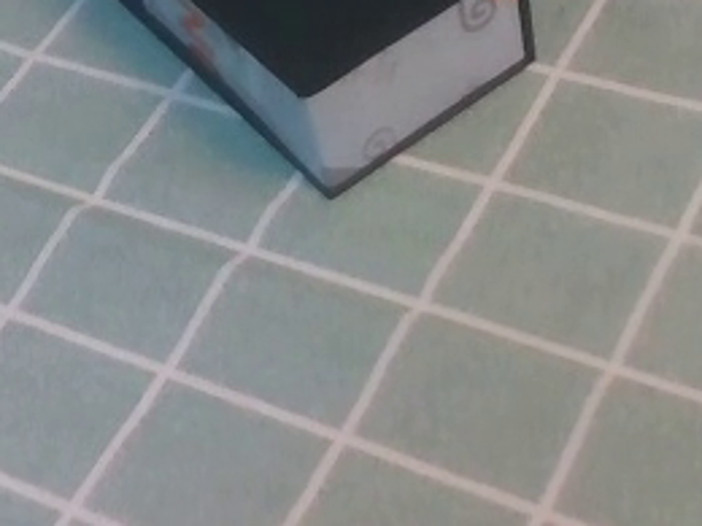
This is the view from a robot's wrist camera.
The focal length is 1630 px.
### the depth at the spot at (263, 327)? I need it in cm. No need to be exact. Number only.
39

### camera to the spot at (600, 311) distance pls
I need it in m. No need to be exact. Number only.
0.38

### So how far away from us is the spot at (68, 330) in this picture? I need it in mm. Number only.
402

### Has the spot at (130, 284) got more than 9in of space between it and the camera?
yep

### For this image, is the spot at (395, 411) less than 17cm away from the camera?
nope

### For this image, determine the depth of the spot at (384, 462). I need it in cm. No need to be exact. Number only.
37

